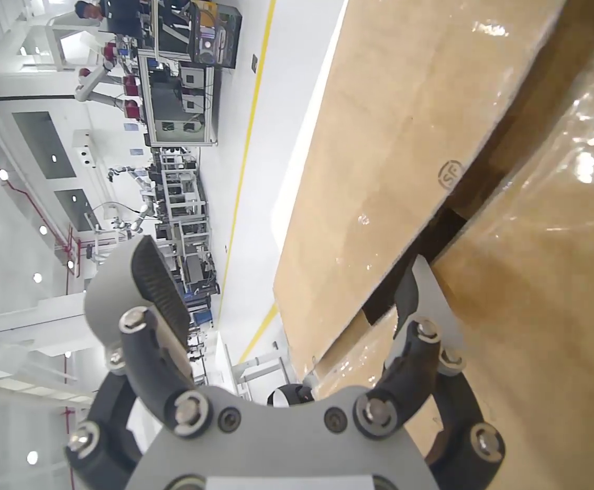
Query: Need the closer of point (250, 327) and point (484, 278) to the camera.
1. point (484, 278)
2. point (250, 327)
Result: 1. point (484, 278)
Query: How far does point (274, 248) lie from the point of view of this shot?
1. 231 cm
2. 475 cm
Result: 1. 231 cm
Query: In three-dimensional space, how far apart are point (455, 243) and point (226, 181)?
1. 353 cm
2. 186 cm
3. 98 cm
Result: 1. 353 cm
